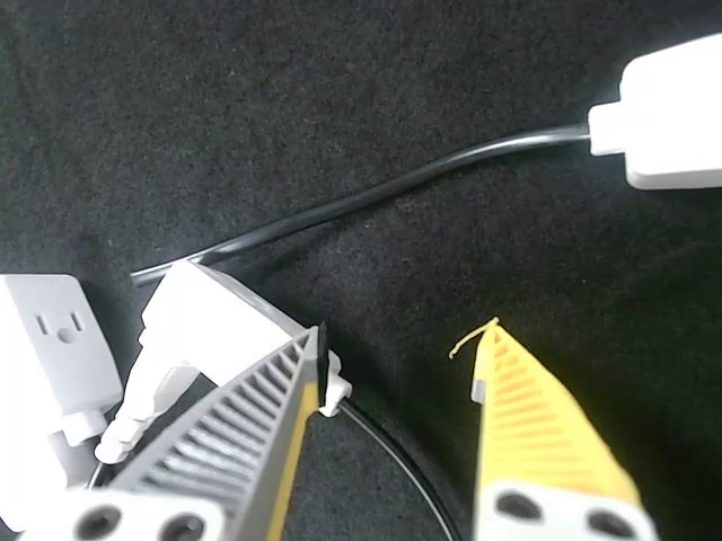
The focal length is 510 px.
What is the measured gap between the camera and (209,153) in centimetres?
17.6

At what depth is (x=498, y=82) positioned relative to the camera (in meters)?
0.145

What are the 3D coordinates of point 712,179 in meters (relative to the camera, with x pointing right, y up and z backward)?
(0.079, 0.018, -0.112)

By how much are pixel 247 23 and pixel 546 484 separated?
16.7 centimetres

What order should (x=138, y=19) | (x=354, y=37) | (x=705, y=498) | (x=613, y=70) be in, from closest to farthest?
(x=705, y=498), (x=613, y=70), (x=354, y=37), (x=138, y=19)

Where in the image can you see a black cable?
(372, 192)

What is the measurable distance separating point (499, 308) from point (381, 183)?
49 mm

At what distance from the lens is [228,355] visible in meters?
0.137

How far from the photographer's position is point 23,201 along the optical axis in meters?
0.204

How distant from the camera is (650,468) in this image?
0.120 m

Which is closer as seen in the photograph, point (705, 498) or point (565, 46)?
point (705, 498)

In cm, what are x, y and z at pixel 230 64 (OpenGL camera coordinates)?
(-4.1, 6.9, -17.8)

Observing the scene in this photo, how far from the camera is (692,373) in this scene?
120 mm

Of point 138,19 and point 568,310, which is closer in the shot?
point 568,310

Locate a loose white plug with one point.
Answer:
(209, 321)

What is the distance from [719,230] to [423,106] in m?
0.082

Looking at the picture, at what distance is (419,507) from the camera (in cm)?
13.6

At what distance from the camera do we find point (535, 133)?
0.135m

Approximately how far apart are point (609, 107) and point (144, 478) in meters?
0.122
